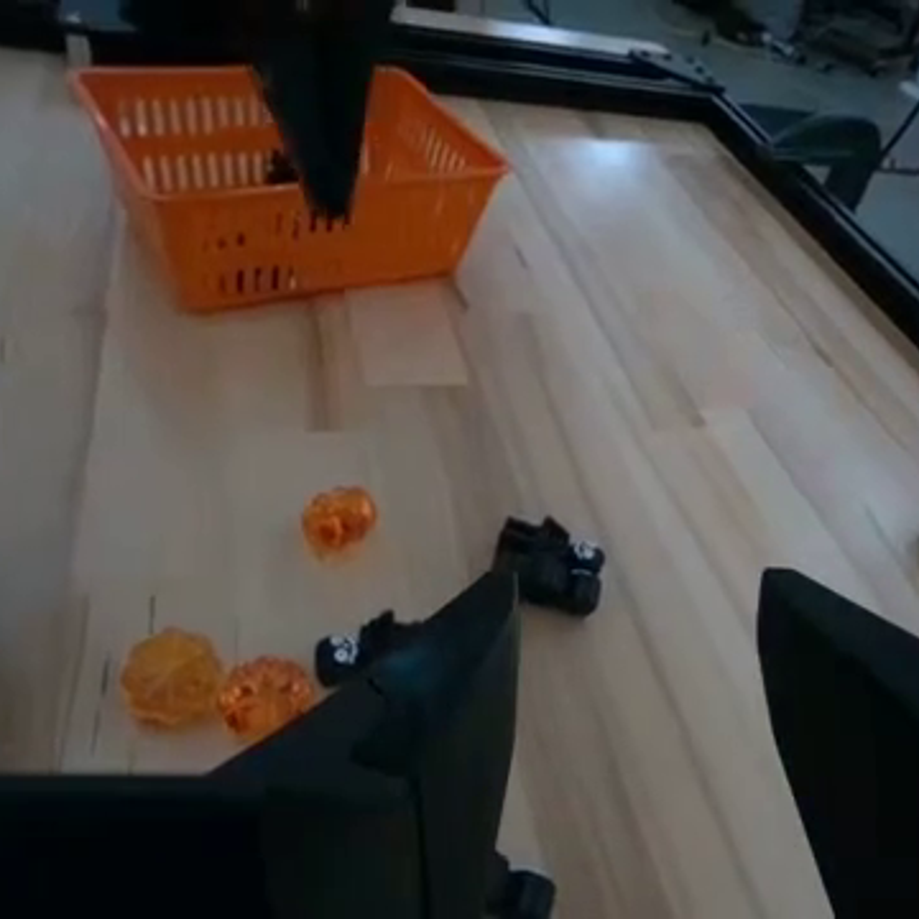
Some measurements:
Cam-frame TCP up/down to face the orange bin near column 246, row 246	Up.
sideways offset of the orange bin from fingertips	Left: 0.131 m.
TCP to the orange bin along tool axis	0.231 m.
